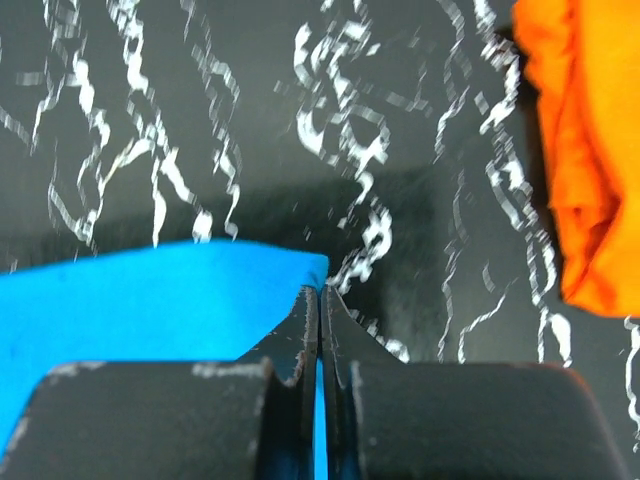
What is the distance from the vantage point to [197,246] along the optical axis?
23.6 cm

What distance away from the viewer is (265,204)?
0.238 meters

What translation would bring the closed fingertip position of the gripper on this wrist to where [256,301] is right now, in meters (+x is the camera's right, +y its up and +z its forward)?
(-0.040, -0.016, 0.092)

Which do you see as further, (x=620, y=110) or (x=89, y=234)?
(x=89, y=234)

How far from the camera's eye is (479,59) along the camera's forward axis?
0.241 meters

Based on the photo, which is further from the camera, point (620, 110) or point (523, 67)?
point (523, 67)

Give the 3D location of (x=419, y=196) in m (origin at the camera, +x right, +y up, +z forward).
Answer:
(0.058, 0.029, 0.238)

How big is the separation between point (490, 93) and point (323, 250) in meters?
0.142

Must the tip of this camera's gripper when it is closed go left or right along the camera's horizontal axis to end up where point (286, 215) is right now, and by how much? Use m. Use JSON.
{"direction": "left", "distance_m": 0.021}

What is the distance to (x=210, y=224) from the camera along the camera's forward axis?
0.781 ft

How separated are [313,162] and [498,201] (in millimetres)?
115

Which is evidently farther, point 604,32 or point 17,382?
point 17,382

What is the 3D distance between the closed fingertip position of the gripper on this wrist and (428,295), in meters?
0.109

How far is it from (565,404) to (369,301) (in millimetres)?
205

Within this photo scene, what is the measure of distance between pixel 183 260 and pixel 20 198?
0.109 m

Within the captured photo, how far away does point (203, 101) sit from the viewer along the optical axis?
0.791 feet

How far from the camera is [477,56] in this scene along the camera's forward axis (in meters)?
0.241

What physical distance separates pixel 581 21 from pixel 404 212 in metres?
0.140

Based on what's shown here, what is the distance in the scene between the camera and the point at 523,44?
0.754ft

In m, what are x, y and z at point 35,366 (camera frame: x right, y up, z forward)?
(-0.181, -0.077, 0.243)

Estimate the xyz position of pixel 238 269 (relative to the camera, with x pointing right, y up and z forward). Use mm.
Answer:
(-52, -15, 239)

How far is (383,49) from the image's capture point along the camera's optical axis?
0.794 ft

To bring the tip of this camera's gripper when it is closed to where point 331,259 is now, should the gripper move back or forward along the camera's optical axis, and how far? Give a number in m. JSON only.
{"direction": "forward", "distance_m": 0.088}

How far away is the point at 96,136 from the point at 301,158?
128 millimetres

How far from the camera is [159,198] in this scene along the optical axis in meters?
0.239
